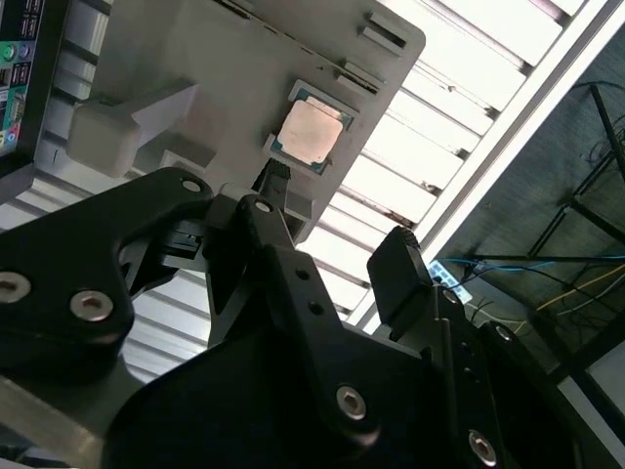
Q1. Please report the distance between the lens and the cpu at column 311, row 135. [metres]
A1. Approximately 0.309 metres.

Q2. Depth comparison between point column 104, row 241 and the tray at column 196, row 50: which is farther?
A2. The tray at column 196, row 50 lies farther out.

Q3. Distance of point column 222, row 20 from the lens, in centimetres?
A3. It's about 28.5 centimetres away.

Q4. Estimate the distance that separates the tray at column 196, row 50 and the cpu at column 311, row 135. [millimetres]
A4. Best guess: 108 millimetres.

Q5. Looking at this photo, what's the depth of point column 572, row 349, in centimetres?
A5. Depth: 149.6 centimetres.

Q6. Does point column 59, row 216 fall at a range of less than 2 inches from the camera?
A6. No

